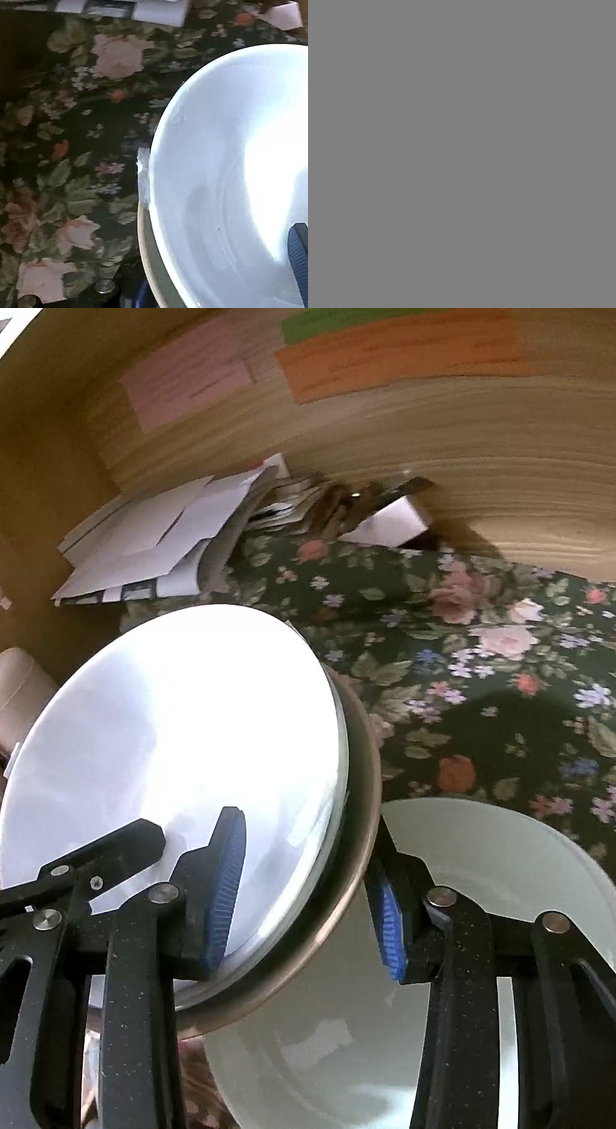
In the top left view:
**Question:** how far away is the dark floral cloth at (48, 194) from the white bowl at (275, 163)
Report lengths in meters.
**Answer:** Approximately 0.188 m.

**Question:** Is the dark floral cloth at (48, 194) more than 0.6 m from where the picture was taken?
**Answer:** No.

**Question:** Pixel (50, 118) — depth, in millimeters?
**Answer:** Close to 289 mm.

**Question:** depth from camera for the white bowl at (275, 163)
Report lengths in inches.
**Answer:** It's roughly 5.0 in from the lens.

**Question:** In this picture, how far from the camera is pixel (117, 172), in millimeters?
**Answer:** The camera is 243 mm from pixel (117, 172).

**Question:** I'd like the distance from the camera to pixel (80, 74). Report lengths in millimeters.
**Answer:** 279 mm, roughly.

